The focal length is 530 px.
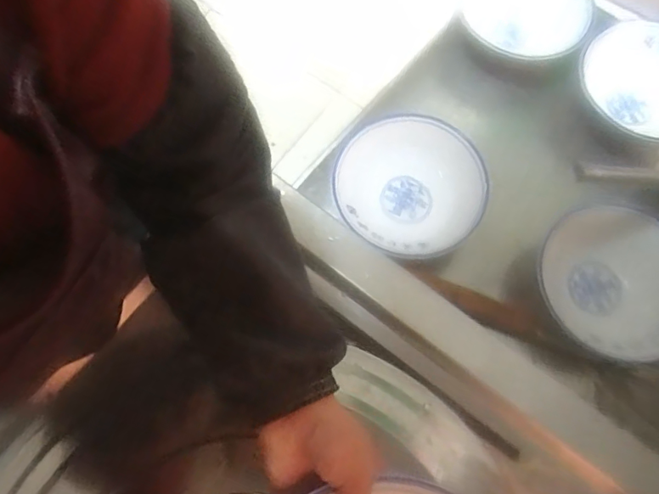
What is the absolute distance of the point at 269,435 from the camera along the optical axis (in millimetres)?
351

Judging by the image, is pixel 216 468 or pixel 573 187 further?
pixel 573 187

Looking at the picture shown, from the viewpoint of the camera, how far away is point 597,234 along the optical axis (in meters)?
0.73

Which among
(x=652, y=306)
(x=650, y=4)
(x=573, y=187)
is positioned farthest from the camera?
(x=650, y=4)

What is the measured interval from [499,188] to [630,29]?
0.915 ft

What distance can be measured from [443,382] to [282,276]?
265 mm

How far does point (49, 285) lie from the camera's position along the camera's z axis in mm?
218

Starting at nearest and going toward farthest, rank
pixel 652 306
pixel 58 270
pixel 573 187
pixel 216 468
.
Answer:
pixel 58 270 → pixel 216 468 → pixel 652 306 → pixel 573 187

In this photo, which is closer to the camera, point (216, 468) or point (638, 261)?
point (216, 468)

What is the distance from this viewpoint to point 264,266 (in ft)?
1.14

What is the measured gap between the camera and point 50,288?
0.717 ft

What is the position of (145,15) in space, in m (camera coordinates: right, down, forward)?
(-0.092, -0.116, 0.264)

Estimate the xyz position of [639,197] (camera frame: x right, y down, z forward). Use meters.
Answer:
(0.422, -0.068, 0.718)

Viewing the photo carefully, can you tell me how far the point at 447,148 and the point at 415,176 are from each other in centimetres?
6.1

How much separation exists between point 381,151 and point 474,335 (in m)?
0.33

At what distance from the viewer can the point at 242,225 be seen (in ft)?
1.11

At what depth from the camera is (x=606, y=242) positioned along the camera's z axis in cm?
72.7

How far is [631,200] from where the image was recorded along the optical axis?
72.2 centimetres

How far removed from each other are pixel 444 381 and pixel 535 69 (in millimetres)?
532

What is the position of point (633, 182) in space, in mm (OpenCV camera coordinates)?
(416, -88, 723)

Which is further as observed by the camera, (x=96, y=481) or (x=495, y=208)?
(x=495, y=208)

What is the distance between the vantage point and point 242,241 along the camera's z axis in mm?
342

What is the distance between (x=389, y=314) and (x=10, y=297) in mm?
390
